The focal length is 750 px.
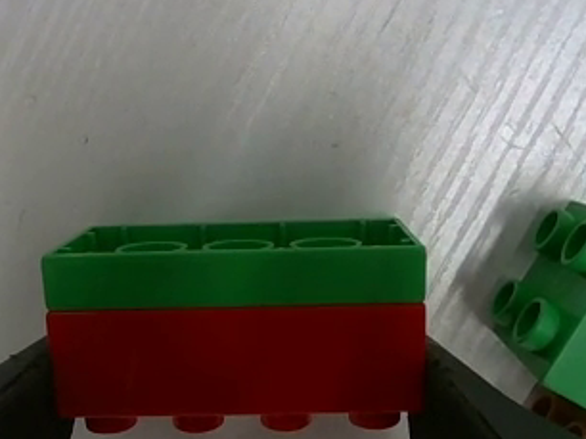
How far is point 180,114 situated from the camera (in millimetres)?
151

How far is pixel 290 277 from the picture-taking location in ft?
0.402

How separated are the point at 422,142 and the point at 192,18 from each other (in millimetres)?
51

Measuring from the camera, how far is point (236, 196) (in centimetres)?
15.3

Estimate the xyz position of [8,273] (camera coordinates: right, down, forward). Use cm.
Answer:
(-6.0, 1.1, 15.5)

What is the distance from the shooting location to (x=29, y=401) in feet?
0.382

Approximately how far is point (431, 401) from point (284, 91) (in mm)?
66

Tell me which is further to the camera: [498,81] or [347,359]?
[498,81]

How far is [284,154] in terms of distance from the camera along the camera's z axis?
15.2 centimetres

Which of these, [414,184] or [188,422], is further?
[414,184]

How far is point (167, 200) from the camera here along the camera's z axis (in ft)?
0.502

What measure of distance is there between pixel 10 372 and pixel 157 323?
2.5 centimetres

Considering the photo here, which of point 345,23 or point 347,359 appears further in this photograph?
point 345,23

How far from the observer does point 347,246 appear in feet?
0.404

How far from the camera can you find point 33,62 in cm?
14.9

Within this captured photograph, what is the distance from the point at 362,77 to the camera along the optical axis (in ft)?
0.492

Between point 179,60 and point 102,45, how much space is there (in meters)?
0.015

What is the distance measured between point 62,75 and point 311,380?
7.8cm

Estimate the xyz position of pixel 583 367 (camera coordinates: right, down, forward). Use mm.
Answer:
(49, 25, 125)

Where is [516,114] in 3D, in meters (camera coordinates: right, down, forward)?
(0.044, -0.021, 0.151)

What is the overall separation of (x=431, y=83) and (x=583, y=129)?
0.032 metres
